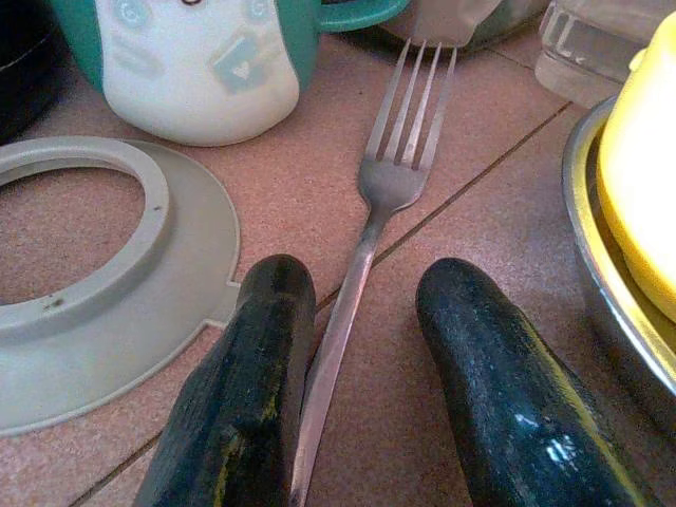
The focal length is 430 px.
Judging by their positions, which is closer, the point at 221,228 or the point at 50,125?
the point at 221,228

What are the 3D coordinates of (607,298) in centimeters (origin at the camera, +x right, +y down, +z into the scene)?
(5.0, 0.8, 7.9)

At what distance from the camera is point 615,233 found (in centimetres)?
10.0

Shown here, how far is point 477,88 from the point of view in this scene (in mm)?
187

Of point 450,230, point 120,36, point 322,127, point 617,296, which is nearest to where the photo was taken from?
point 617,296

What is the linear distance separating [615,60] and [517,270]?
4.36 inches

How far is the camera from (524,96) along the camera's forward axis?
0.18 metres

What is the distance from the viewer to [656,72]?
93mm

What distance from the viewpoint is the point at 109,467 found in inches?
3.37

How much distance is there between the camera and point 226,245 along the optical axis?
120mm

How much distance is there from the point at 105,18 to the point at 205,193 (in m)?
0.05

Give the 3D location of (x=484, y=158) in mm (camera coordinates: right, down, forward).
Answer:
(53, -35, 156)

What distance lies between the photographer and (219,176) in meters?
0.14

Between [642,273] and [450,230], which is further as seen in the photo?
[450,230]

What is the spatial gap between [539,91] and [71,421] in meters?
0.21

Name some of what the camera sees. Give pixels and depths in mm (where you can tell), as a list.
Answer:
- white bunny (190,63): 107 mm
- grey plastic ring (94,297)
- metal fork (396,179): 143 mm

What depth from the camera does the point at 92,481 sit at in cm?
8.4

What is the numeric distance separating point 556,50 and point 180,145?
15.8cm
